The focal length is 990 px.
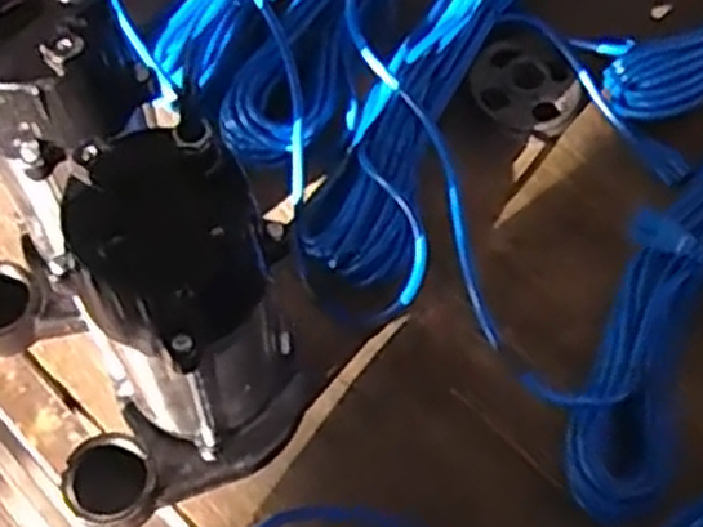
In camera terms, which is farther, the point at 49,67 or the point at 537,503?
the point at 537,503

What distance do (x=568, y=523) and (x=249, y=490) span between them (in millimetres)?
209

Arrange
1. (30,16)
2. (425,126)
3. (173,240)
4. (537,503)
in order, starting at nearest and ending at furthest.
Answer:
(173,240), (30,16), (537,503), (425,126)

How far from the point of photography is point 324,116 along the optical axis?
747mm

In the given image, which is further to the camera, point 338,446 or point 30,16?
point 338,446

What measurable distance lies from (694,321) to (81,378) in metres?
0.43

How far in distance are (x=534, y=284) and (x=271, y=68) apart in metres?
0.26

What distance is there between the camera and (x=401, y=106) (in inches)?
28.85

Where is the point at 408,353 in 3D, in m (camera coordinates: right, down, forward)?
(0.040, 0.064, 0.699)

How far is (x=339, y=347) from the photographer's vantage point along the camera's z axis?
2.296ft

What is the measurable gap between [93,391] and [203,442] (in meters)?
0.13

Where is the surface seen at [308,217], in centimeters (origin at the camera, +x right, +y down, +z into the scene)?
(-3.1, -3.4, 73.0)

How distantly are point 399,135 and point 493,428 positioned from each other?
0.733 feet

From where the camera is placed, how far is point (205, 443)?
0.59 metres

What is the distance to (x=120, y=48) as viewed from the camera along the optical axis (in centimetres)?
50.3

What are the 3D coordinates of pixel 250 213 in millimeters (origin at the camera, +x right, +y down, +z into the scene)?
(-46, -23, 456)

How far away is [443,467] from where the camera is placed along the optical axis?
0.67 metres

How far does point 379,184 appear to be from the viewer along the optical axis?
0.71 m

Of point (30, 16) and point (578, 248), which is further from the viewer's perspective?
point (578, 248)

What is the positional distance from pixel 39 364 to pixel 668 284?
17.01 inches

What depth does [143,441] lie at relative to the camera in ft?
1.94

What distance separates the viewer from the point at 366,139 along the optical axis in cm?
73.5

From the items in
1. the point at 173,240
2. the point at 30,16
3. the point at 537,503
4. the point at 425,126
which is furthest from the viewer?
the point at 425,126
